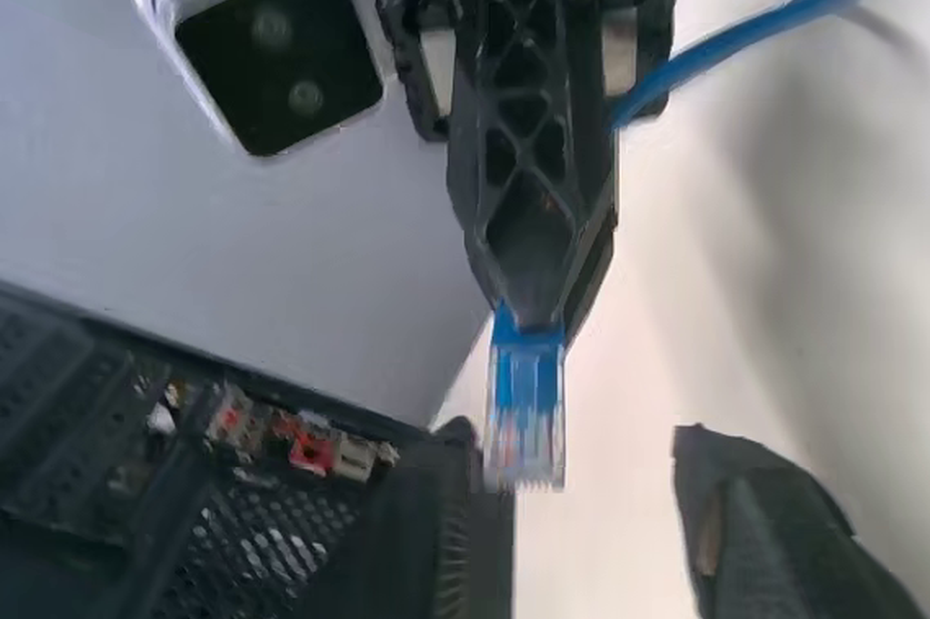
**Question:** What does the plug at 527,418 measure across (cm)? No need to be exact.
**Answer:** around 1cm

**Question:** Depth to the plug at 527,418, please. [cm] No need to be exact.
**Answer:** around 9cm

